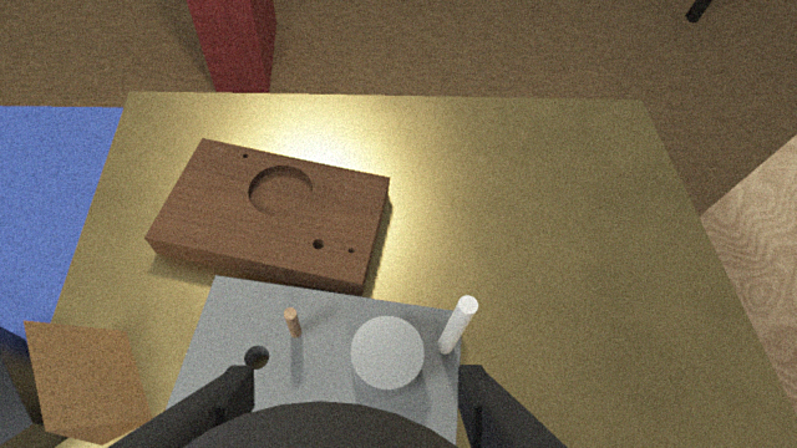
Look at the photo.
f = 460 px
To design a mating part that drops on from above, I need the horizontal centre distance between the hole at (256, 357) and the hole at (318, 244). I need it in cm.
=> 8
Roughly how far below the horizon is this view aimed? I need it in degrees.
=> 58
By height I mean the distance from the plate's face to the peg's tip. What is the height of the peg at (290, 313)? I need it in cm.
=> 3
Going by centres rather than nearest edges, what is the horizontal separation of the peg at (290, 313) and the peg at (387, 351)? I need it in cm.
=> 6
